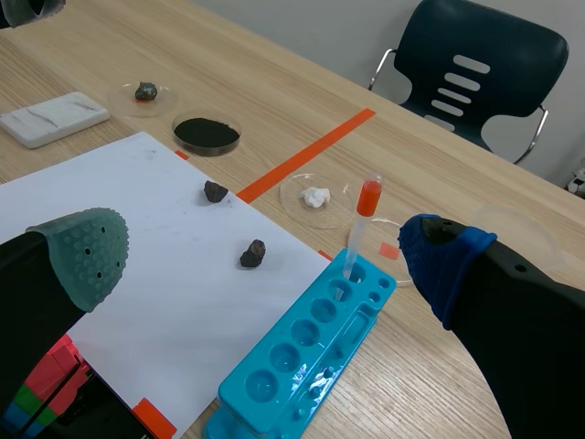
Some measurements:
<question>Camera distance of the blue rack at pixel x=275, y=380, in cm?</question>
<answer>about 20.2 centimetres</answer>
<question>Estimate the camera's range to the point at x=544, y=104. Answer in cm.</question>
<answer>about 114.8 centimetres</answer>
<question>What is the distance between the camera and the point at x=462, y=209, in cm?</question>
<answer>about 47.0 centimetres</answer>
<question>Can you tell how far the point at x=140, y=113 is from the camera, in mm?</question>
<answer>about 476 millimetres</answer>
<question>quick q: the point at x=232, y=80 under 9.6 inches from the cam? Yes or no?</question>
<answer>no</answer>
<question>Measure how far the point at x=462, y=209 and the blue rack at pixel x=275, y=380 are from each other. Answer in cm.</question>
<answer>about 36.7 centimetres</answer>
